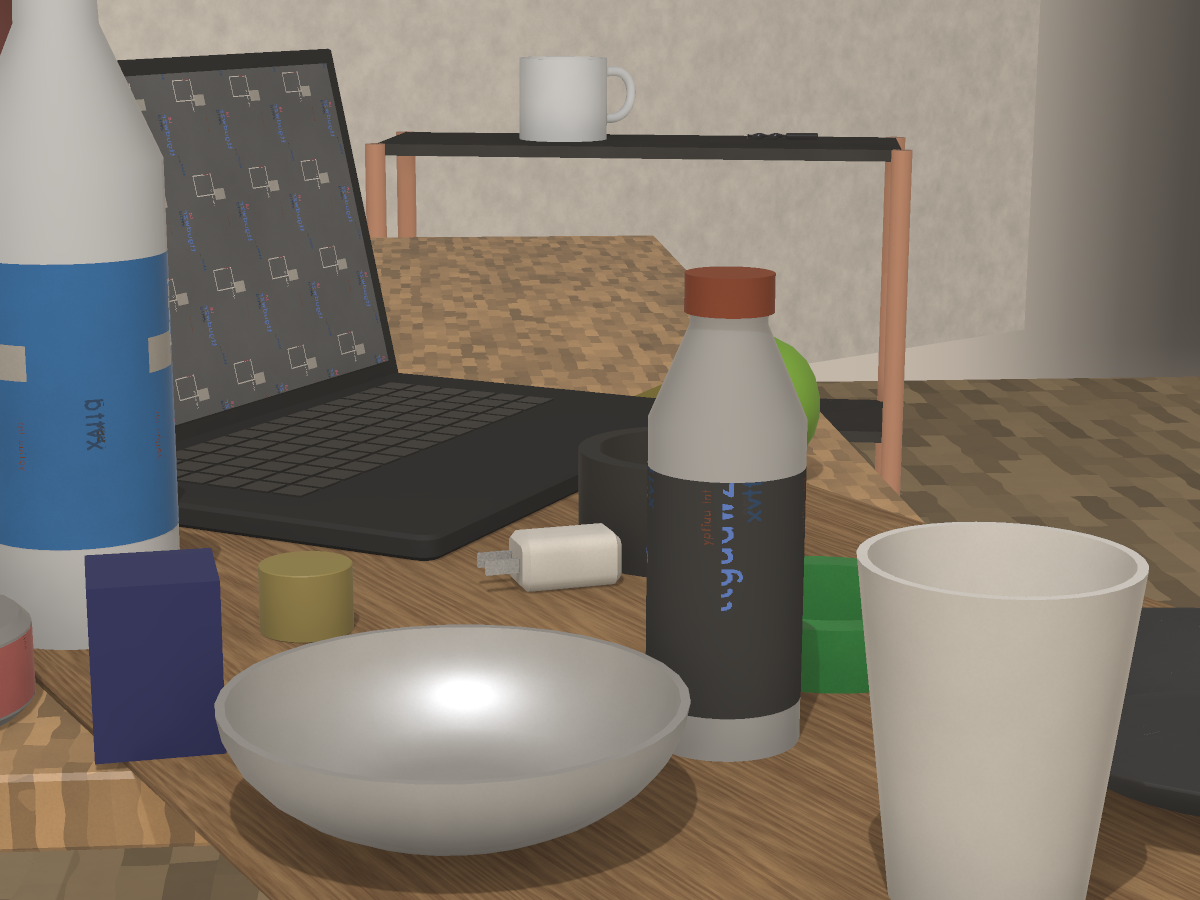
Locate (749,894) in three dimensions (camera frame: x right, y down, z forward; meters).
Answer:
(0.043, 0.127, 0.603)

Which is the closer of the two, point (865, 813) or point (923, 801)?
point (923, 801)

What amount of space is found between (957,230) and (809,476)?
5089 mm

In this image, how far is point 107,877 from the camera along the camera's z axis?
2.490 meters

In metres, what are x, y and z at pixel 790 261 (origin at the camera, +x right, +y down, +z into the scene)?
(0.512, -0.507, 5.669)

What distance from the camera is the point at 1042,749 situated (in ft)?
1.828

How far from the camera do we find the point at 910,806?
0.576 m

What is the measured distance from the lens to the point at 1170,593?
11.970 ft

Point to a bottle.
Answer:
[728,522]

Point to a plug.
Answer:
(558,557)

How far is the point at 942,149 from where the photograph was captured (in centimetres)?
597.6

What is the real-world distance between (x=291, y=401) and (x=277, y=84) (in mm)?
189

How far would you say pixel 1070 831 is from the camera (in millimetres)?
571

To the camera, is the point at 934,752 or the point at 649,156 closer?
the point at 934,752

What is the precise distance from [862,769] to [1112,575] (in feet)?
0.453

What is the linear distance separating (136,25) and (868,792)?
3.940m

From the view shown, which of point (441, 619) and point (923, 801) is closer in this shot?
point (923, 801)

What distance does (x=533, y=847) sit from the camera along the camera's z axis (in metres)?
0.634

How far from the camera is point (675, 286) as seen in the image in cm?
178.5
